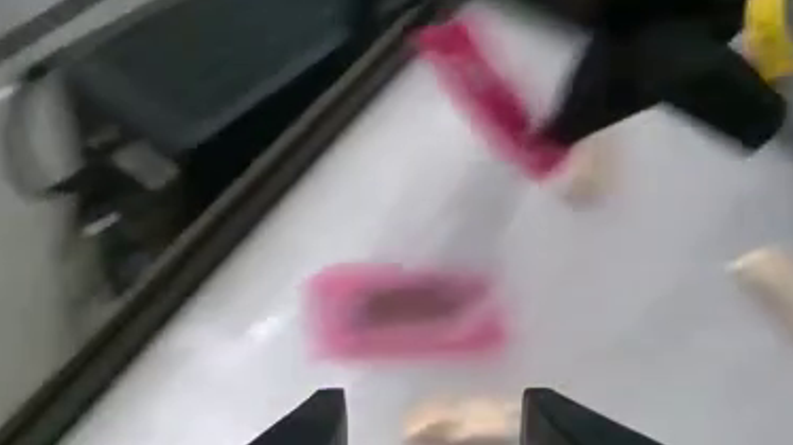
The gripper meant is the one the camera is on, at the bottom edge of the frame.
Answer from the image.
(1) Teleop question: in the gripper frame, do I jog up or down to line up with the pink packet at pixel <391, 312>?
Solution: down
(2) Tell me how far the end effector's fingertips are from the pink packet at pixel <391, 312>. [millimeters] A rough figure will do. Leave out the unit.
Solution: 283
